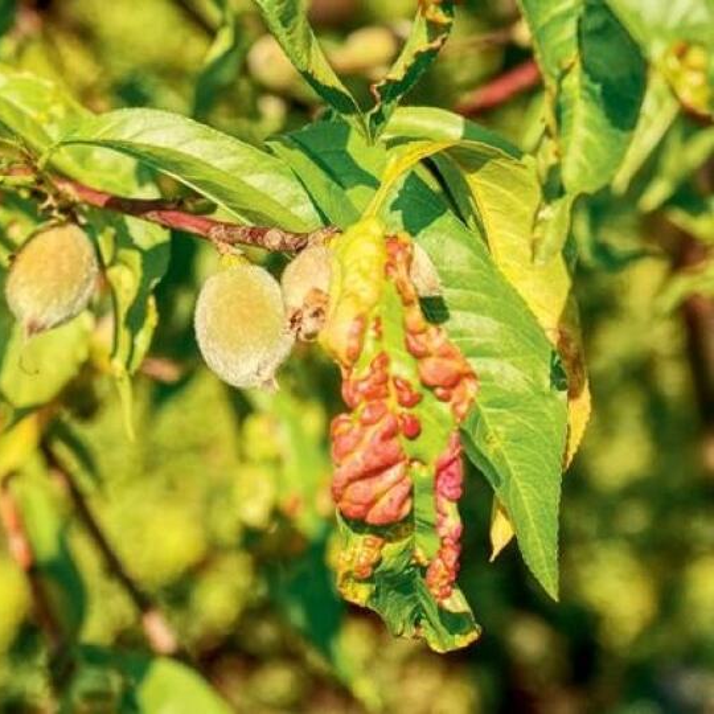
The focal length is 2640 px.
### Range to the surface at (259, 306)?
Somewhere near 51.8 centimeters.

### Range to the small green fruit at (242, 327)?
Somewhere near 51.8 centimeters.

### Range to the surface at (386, 468)?
Somewhere near 47.5 centimeters.

### Range to the surface at (598, 138)?
Somewhere near 46.2 centimeters.

